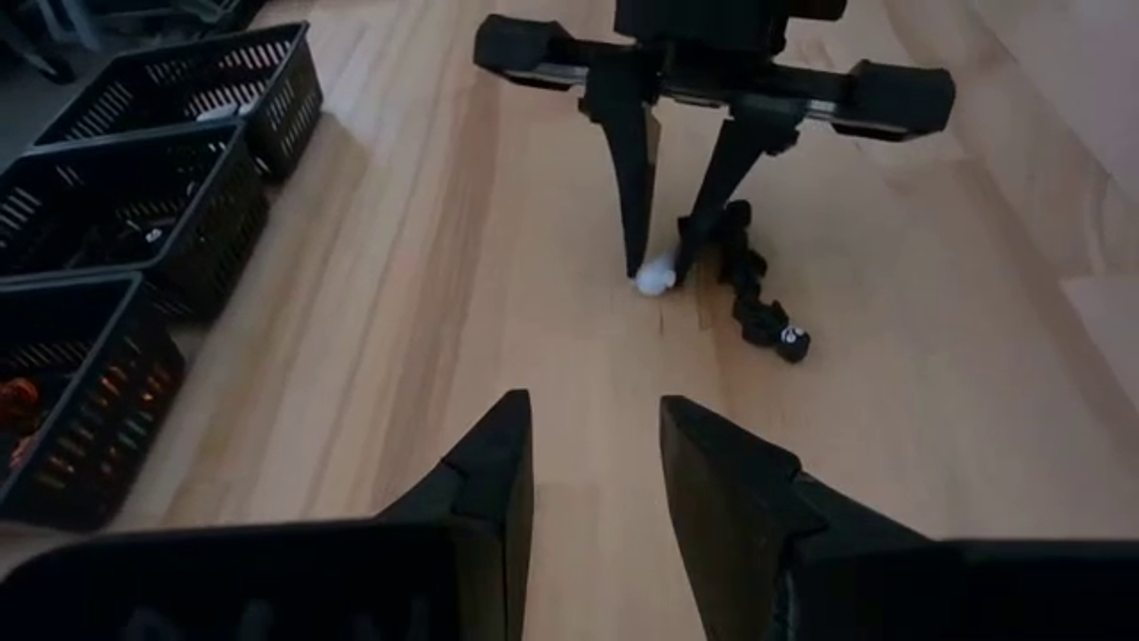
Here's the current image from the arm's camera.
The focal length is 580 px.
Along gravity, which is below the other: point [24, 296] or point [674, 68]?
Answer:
Point [24, 296]
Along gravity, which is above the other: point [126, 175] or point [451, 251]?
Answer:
Point [126, 175]
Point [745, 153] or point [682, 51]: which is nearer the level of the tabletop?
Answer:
Point [745, 153]
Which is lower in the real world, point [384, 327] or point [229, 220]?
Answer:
Point [384, 327]
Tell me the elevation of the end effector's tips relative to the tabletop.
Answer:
Roughly 100 millimetres
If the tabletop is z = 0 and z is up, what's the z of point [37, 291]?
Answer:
Roughly 50 millimetres
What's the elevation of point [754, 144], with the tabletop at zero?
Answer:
Roughly 59 millimetres
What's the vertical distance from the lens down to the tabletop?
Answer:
Roughly 199 millimetres
